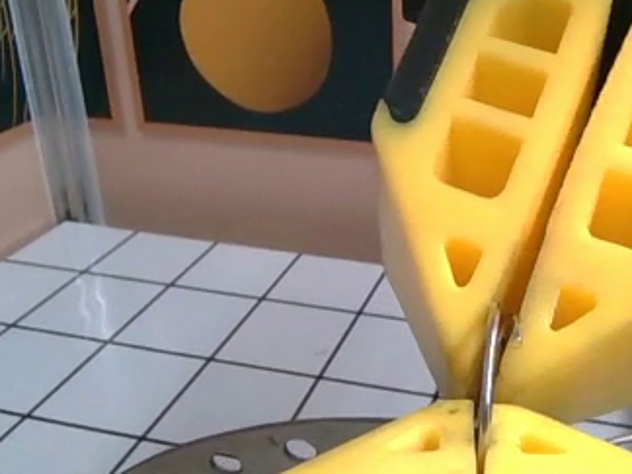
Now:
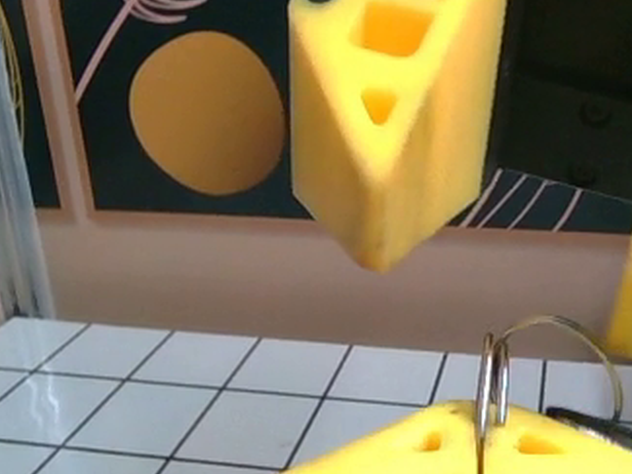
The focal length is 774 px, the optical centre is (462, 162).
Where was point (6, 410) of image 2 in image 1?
[58, 306]
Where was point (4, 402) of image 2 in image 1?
[56, 298]
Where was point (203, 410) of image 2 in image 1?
[243, 317]
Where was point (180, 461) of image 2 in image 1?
[219, 362]
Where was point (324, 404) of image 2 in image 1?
[360, 319]
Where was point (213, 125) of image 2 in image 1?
[261, 42]
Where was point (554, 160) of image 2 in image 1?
moved
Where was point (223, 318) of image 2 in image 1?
[265, 234]
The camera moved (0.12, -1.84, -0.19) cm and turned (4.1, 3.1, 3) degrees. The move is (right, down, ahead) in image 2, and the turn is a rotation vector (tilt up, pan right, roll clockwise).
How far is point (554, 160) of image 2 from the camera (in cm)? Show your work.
Same point in image 1: it moved, so can't triangulate
Depth ~ 16.8 cm
